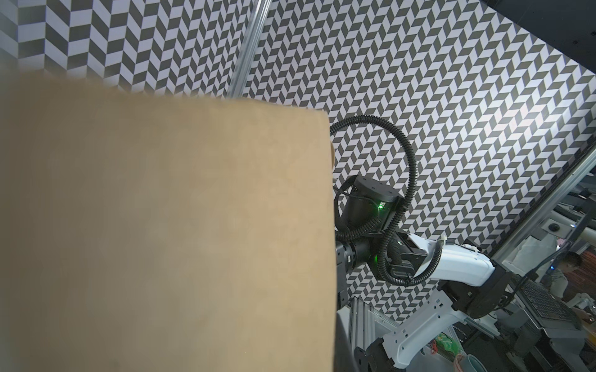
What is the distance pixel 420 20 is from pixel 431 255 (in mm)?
618

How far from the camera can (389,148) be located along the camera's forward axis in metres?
0.671

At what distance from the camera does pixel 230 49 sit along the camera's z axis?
59.9 cm

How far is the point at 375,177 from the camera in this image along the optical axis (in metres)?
0.700

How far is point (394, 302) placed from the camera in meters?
0.808

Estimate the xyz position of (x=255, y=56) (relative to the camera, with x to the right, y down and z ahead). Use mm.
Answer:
(-190, -425, 655)

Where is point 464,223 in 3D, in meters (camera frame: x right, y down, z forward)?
(0.505, 0.073, 0.712)

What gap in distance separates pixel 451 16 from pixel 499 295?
665 millimetres

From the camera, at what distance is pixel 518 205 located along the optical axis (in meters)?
0.674

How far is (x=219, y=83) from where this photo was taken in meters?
0.629

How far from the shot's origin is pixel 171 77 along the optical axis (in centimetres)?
48.4

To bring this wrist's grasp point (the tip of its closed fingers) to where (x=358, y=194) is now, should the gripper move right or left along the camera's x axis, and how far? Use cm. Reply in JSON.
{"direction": "right", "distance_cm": 5.4}

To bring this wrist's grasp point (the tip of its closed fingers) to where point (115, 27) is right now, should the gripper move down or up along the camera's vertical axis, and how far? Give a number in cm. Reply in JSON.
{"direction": "up", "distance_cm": 32.9}

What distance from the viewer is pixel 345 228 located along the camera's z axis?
269 millimetres

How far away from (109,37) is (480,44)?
0.853 meters

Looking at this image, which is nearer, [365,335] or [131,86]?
[131,86]

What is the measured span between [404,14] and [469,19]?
173 mm

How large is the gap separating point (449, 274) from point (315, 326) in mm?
370

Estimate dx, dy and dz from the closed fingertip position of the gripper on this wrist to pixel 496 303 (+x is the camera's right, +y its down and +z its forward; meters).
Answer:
(0.336, 0.130, 0.292)

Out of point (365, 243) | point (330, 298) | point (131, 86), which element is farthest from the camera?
point (131, 86)

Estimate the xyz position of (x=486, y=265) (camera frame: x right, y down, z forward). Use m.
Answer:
(0.300, 0.107, 0.366)

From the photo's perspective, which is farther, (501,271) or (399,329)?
(399,329)

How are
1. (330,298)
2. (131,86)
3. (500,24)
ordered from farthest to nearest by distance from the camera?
1. (500,24)
2. (131,86)
3. (330,298)

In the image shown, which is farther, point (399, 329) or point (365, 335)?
point (365, 335)

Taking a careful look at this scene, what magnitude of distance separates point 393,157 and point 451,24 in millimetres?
362

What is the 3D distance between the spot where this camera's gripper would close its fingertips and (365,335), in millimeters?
729

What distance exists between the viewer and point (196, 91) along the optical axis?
565 mm
